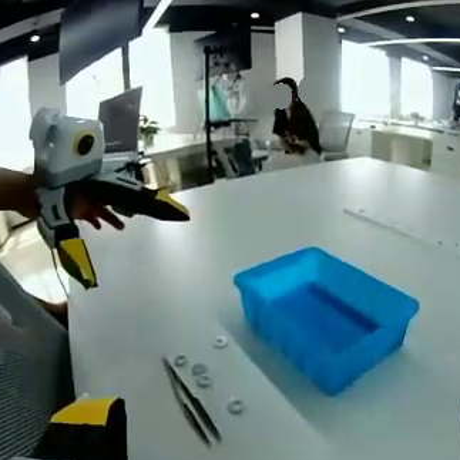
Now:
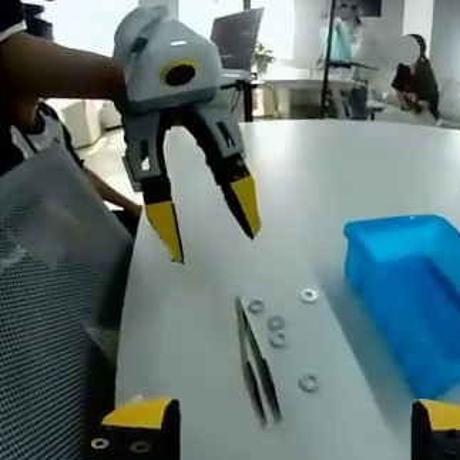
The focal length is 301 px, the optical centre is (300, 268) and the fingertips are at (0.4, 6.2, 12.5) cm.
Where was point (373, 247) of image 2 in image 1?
[262, 288]
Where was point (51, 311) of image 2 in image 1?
[17, 404]
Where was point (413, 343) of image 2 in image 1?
[310, 354]
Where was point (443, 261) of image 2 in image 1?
[327, 282]
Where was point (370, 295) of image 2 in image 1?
[267, 327]
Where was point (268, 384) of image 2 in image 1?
[204, 416]
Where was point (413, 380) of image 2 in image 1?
[319, 383]
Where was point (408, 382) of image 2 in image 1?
[316, 386]
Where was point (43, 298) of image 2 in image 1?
[7, 391]
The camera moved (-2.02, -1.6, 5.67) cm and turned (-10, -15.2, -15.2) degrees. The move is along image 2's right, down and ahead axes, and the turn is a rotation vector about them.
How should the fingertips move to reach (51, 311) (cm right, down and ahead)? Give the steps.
Match in image 1: (17, 404)
Lens distortion: too large to triangulate
Depth ≈ 18.6 cm
Right of the camera ≈ -20.7 cm
Down from the camera ≈ 3.6 cm
From the fingertips = (right, down, depth) - fingertips = (-20.7, 3.6, 18.6) - (0.4, 6.2, 12.5) = (-21.1, -2.6, 6.1) cm
If I closed now, would that point be between the fingertips? no
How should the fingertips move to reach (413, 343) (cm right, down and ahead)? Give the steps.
Match in image 1: (310, 354)
Lens distortion: too large to triangulate
Depth ≈ 19.3 cm
Right of the camera ≈ 7.8 cm
Down from the camera ≈ 5.2 cm
From the fingertips = (right, down, depth) - fingertips = (7.8, 5.2, 19.3) - (0.4, 6.2, 12.5) = (7.4, -1.0, 6.8) cm
If I closed now, would that point be between the fingertips? no
